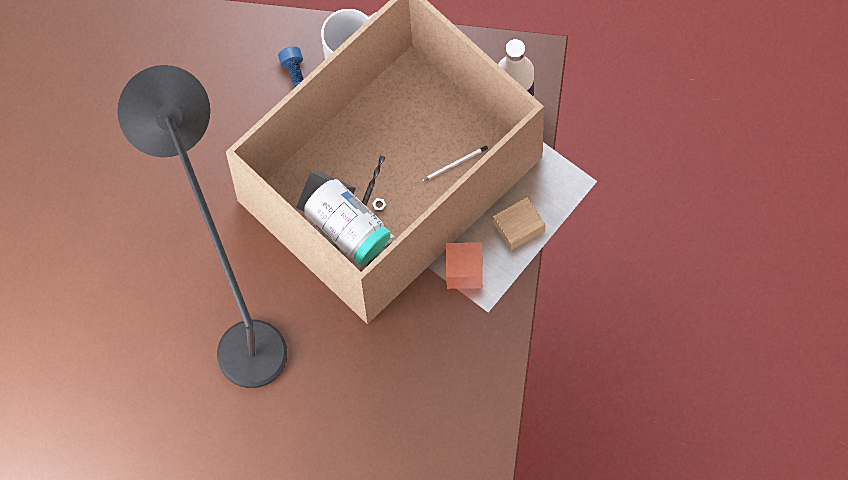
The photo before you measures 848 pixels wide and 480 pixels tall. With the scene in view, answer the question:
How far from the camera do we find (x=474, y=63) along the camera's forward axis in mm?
4879

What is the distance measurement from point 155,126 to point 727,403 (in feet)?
4.689

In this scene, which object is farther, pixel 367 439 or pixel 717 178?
pixel 717 178

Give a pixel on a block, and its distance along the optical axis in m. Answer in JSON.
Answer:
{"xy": [519, 223], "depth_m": 4.926}

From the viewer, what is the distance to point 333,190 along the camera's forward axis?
4.749 m

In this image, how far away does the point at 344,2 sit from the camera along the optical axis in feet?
19.225

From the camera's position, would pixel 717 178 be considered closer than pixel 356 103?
No

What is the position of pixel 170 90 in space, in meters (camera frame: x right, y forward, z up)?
(-0.382, 4.633, 0.225)

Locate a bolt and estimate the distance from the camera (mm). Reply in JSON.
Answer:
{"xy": [292, 63], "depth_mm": 5038}

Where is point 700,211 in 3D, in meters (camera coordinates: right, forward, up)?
(0.512, 5.698, 0.053)

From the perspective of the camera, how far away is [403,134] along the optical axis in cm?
501.7

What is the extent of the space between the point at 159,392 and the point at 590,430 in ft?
3.263

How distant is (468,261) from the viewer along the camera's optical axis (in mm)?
4883

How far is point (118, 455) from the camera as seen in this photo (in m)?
4.851

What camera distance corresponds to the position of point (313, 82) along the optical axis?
4836mm

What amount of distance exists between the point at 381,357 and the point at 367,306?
101 mm

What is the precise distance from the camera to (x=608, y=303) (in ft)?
18.511

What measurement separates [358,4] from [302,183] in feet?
3.076
